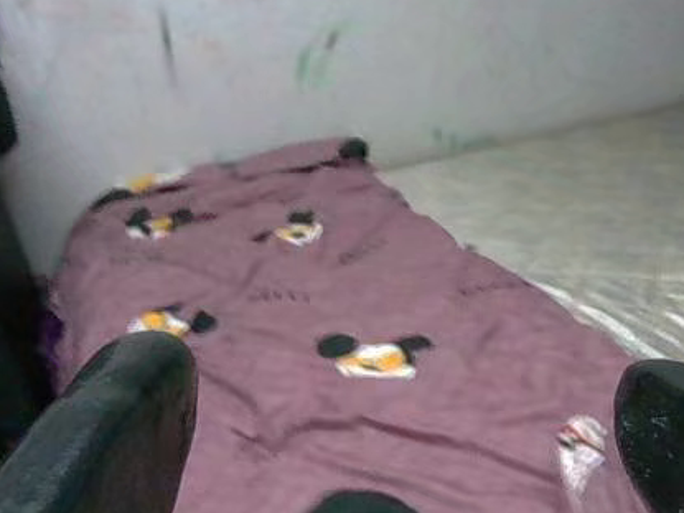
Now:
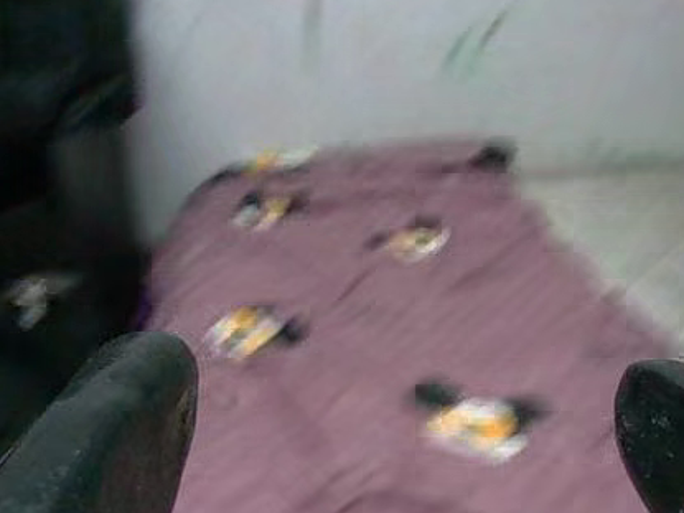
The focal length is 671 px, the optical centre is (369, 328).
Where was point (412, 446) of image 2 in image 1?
[325, 387]
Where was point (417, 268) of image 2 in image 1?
[301, 254]
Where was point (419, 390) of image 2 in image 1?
[322, 346]
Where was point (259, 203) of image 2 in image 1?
[145, 222]
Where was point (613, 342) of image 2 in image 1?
[475, 284]
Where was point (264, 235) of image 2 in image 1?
[156, 248]
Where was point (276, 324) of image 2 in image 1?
[184, 321]
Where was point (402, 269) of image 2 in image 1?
[288, 258]
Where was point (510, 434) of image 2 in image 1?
[404, 363]
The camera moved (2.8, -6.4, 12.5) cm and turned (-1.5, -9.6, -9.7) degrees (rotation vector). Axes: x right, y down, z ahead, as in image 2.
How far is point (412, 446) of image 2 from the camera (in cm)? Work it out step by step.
Same point in image 1: (325, 387)
Lens distortion: small
With the camera's turn undone = (325, 387) rotated by (1.5, 9.6, 9.7) degrees = (429, 371)
Parallax in y = 371 − 446 = -75 px
Pixels from centre = 371 − 328 = 43 px
Depth = (focal length × move down − pixels from centre × move ahead) ÷ parallax = (671 × (-6.4) − 43 × 12.5) ÷ (-75) = (-4294.4 − 537.5) ÷ (-75) = -4831.9 ÷ (-75) = 64.4 cm
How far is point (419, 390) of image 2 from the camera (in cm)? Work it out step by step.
Same point in image 1: (322, 346)
Lens distortion: small
With the camera's turn undone = (322, 346) rotated by (1.5, 9.6, 9.7) degrees = (433, 330)
Parallax in y = 330 − 390 = -60 px
Pixels from centre = 330 − 328 = 2 px
Depth = (focal length × move down − pixels from centre × move ahead) ÷ parallax = (671 × (-6.4) − 2 × 12.5) ÷ (-60) = (-4294.4 − 25) ÷ (-60) = -4319.4 ÷ (-60) = 72.0 cm
